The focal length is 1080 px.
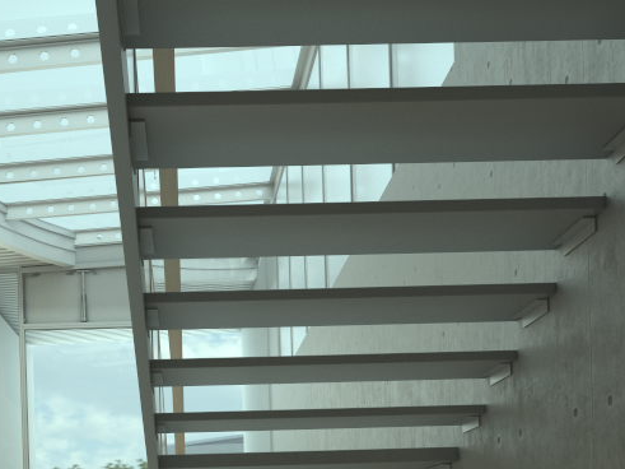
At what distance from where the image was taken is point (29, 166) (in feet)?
47.1

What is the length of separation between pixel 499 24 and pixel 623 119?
529mm

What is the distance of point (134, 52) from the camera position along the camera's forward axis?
179 inches

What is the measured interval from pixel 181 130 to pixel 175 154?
0.19 meters

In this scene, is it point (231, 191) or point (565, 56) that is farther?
point (231, 191)

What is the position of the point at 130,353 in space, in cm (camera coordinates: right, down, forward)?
(-287, 180, 1725)

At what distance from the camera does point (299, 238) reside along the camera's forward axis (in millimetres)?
3904

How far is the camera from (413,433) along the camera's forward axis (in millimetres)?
6552

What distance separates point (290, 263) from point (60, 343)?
4.90 m

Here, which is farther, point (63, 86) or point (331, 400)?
point (63, 86)

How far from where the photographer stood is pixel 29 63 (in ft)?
36.4

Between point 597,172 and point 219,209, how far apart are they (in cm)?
125

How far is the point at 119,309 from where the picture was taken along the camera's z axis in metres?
17.5

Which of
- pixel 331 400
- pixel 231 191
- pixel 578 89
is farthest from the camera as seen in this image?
pixel 231 191

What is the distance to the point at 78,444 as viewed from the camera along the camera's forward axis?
1675 centimetres

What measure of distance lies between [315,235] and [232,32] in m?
0.91

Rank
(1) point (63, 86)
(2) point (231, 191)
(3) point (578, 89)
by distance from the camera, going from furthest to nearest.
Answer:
(2) point (231, 191), (1) point (63, 86), (3) point (578, 89)

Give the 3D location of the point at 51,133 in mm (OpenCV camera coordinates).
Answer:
(-3089, -1168, 13453)

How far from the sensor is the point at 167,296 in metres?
4.02

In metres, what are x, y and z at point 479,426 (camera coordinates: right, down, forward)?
(0.79, 0.88, 5.12)

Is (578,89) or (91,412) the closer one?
(578,89)

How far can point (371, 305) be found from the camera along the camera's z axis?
166 inches

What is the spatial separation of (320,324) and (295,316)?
19 cm
